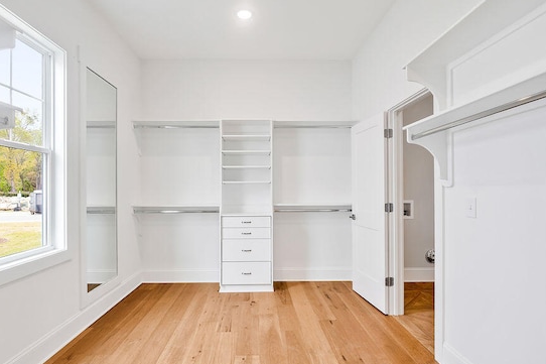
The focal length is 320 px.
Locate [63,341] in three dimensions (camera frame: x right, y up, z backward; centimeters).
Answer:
(-153, -116, -224)

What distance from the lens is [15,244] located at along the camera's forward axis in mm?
1941

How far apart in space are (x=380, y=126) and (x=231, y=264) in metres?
2.14

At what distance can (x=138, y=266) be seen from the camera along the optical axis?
3775mm

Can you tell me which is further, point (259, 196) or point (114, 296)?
point (259, 196)

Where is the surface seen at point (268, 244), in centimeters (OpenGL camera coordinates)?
(-6, -71, -359)

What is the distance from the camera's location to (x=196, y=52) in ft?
12.4

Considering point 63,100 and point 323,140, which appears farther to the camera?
point 323,140

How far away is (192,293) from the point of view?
348 centimetres

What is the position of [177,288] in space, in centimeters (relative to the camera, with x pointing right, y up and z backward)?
(-112, -125, -365)

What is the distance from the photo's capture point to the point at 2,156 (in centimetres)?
185

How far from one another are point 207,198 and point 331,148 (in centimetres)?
171

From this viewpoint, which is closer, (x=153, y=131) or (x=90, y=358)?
(x=90, y=358)

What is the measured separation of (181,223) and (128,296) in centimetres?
102

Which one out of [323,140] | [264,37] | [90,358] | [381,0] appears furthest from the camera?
[323,140]

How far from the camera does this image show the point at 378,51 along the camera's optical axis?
3.22 meters

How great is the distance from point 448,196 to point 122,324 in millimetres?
2725

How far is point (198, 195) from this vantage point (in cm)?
399

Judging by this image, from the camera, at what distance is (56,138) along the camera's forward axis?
2.31m

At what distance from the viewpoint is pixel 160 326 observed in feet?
8.64

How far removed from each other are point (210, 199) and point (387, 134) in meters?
2.21

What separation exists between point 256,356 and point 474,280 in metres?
1.45

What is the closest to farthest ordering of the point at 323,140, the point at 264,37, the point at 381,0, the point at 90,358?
the point at 90,358, the point at 381,0, the point at 264,37, the point at 323,140
